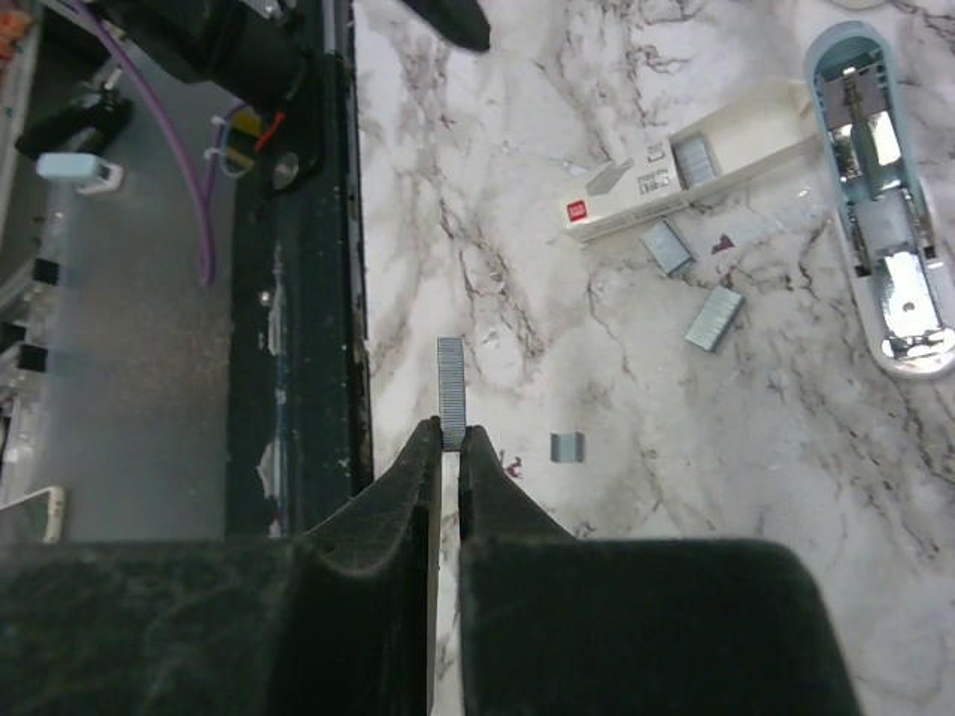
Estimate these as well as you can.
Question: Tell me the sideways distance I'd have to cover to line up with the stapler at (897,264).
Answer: right by 14.4 cm

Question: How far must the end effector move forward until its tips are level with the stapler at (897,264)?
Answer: 6.6 cm

